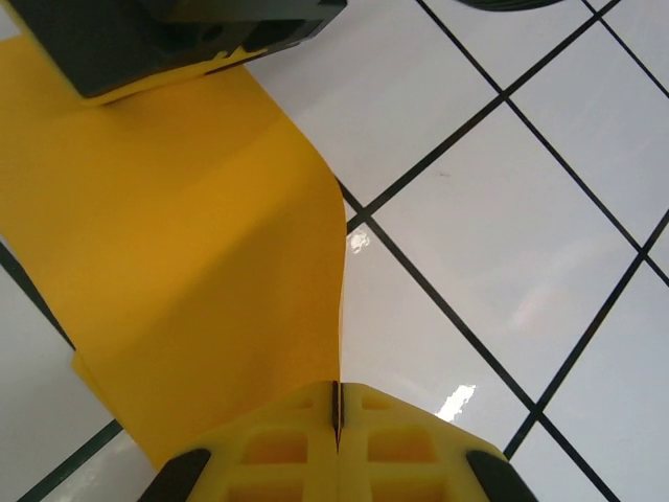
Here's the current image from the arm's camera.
What's the distance to the point at (101, 111) from the camera position?
Answer: 139mm, roughly.
Estimate depth: the point at (514, 87).
Answer: It's roughly 201mm from the lens.
Estimate how far the point at (330, 406) lies from the point at (316, 370) in the physical scene.
Answer: Best guess: 60mm.
Tell me how far into the scene the point at (668, 146) sits, measured from the camera.
Answer: Roughly 223mm from the viewpoint.
How far from the camera would you say the point at (606, 135) is?
Answer: About 211mm from the camera.
